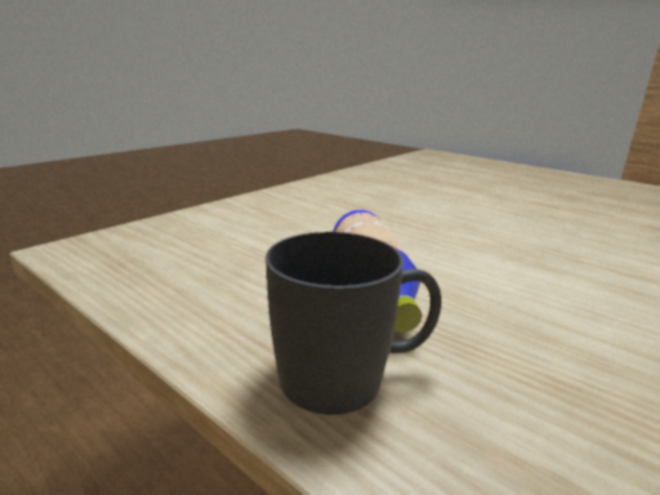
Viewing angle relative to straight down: 67 deg
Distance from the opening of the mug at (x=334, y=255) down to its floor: 10 cm
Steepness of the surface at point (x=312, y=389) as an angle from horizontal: 82 deg
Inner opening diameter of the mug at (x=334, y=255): 9 cm
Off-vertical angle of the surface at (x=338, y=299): 0 deg
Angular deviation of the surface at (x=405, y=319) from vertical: 0 deg
